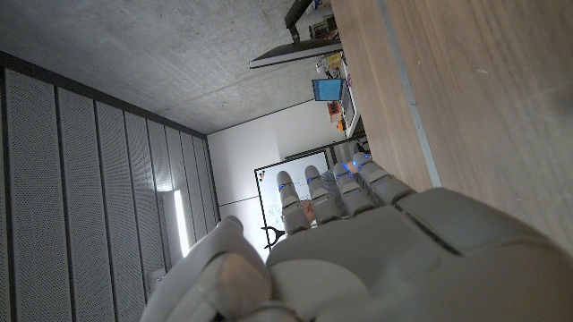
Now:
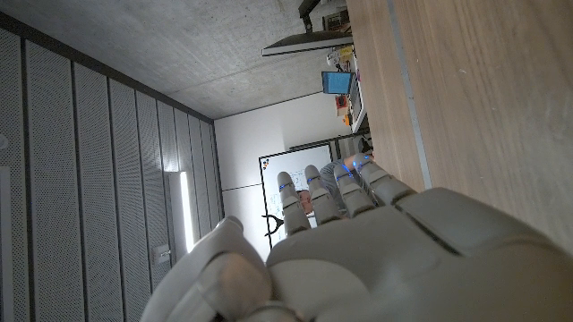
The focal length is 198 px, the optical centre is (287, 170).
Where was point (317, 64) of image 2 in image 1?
[307, 73]
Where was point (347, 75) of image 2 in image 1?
[338, 82]
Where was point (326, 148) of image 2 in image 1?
[321, 155]
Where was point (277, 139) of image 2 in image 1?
[272, 150]
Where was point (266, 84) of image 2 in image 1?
[257, 96]
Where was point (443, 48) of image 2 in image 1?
[453, 46]
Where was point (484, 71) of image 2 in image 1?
[515, 69]
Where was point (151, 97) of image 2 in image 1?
[141, 116]
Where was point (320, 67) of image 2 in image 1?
[310, 75]
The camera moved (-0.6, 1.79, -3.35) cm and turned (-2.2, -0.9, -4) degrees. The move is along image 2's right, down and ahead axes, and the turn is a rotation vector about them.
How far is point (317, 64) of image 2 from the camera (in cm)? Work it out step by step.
In image 1: (307, 73)
Lens distortion: small, but non-square pixels can throw off triangulation
Estimated depth: about 181.3 cm
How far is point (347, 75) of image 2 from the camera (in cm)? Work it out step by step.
In image 1: (338, 82)
Lens distortion: small, but non-square pixels can throw off triangulation
Estimated depth: about 146.9 cm
